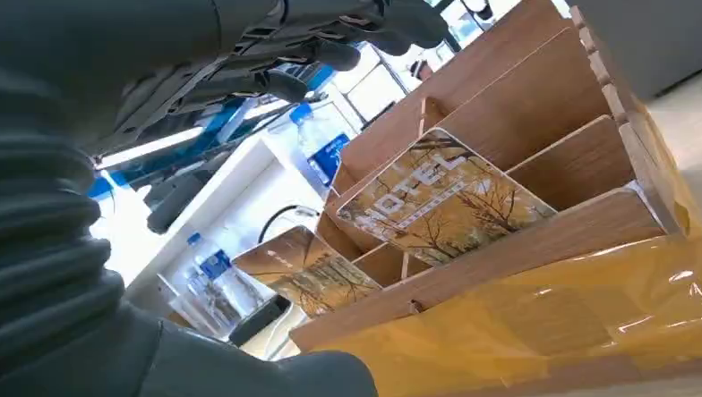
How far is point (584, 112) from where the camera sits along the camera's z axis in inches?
7.89

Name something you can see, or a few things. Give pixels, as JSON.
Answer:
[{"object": "box", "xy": [594, 225]}]

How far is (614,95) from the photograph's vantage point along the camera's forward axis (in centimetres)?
13.2

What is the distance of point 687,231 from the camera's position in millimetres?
105

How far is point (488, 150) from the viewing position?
0.225 m

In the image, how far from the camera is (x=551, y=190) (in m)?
0.151

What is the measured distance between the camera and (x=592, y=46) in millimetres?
162

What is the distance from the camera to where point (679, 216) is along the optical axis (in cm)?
10.6
